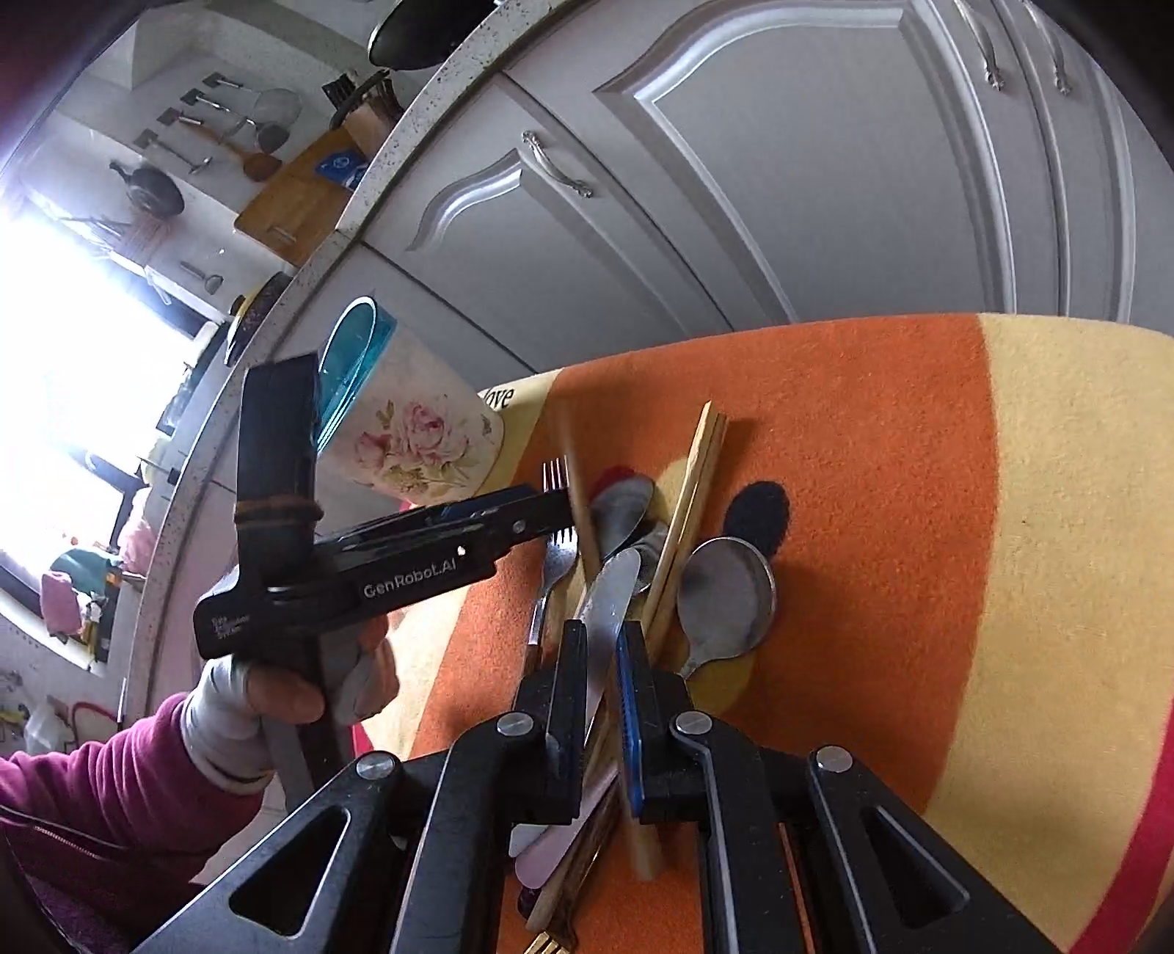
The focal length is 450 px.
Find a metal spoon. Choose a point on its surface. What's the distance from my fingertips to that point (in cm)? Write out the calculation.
Where the fingertips would meet: at (595, 645), depth ≈ 12.9 cm
Metal spoon: at (727, 594), depth ≈ 14.8 cm
Forward = object depth − fingertip depth = 14.8 − 12.9 = 1.9 cm
Right of the fingertips ≈ 4.5 cm
Down from the fingertips ≈ -1.1 cm
Distance = √(forward² + right² + down²) = √(1.9² + 4.5² + (-1.1)²) = 5.0 cm
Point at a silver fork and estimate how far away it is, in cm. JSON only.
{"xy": [560, 558], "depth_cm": 22.5}
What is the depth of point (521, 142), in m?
0.359
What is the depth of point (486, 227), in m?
0.513
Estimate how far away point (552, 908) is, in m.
0.134
